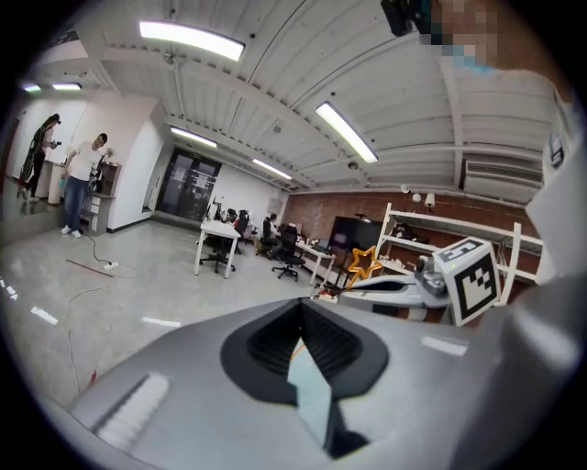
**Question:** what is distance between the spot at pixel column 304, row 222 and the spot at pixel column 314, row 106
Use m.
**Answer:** About 3.47 meters

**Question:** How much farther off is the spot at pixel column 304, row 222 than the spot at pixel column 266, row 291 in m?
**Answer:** About 2.60 meters

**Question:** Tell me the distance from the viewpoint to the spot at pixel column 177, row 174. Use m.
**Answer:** About 3.66 meters

